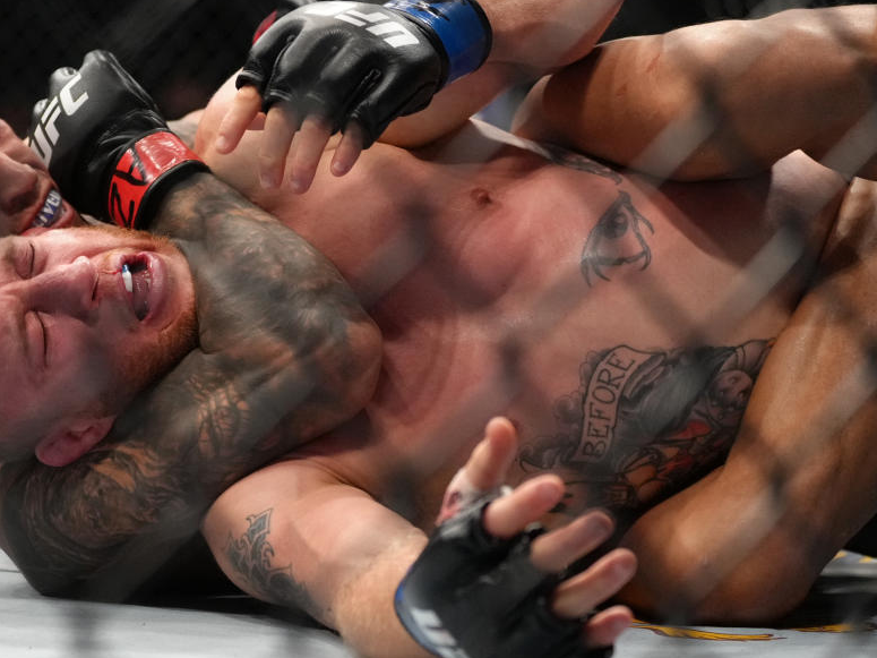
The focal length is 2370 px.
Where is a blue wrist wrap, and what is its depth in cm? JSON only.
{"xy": [449, 24], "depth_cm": 151.0}
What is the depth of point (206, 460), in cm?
157.6
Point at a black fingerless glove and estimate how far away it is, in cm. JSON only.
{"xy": [368, 56], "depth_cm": 142.6}
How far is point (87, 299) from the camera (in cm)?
157.7
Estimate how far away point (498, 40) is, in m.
1.578
